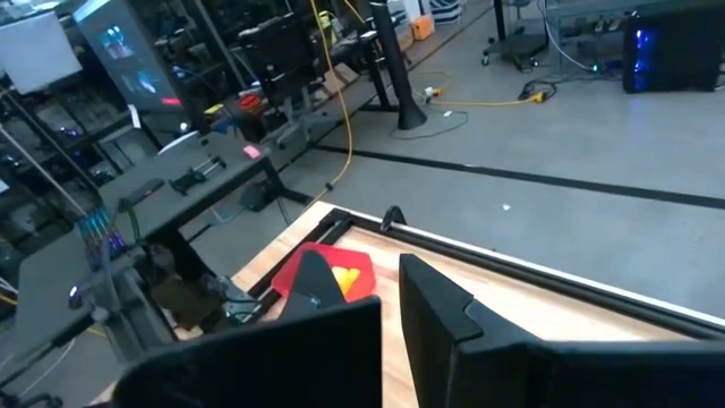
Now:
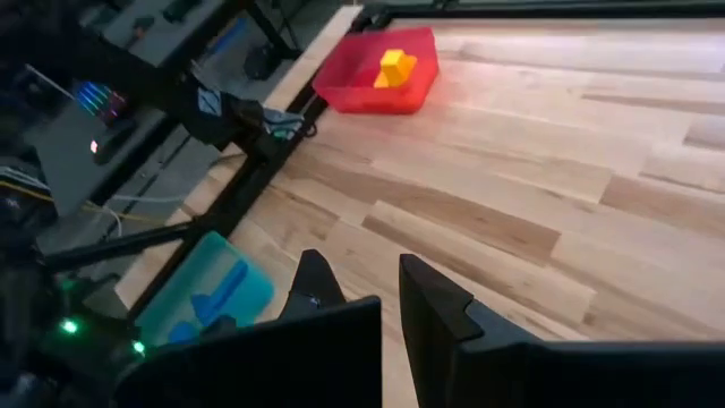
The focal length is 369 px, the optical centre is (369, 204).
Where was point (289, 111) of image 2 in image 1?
[250, 294]
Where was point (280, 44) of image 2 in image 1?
[277, 182]
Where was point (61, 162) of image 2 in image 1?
[38, 295]
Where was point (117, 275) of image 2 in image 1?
[49, 398]
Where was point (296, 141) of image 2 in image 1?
[252, 321]
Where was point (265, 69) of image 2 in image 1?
[260, 202]
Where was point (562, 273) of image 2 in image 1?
out of view
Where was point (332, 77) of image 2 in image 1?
[290, 274]
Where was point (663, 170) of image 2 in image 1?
out of view
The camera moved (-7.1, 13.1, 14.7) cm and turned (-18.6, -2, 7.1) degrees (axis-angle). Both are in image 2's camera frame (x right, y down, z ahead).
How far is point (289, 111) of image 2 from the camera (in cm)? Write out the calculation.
Match in image 1: (250, 294)
Lens distortion: small
Corrected for the turn = (250, 294) rotated by (18.6, 2, -7.1) degrees = (272, 185)
Parallax in y = 185 − 111 = 74 px
Pixels from centre = 185 − 204 = -19 px
Depth = (focal length × move down − pixels from centre × move ahead) ÷ parallax = (369 × 13.1 − (-19) × 14.7) ÷ 74 = (4833.9 − (-279.3)) ÷ 74 = 5113.2 ÷ 74 = 69.1 cm
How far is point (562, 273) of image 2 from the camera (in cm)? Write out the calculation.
Match in image 1: out of view, so can't triangulate
Estimated depth ≈ 36.2 cm
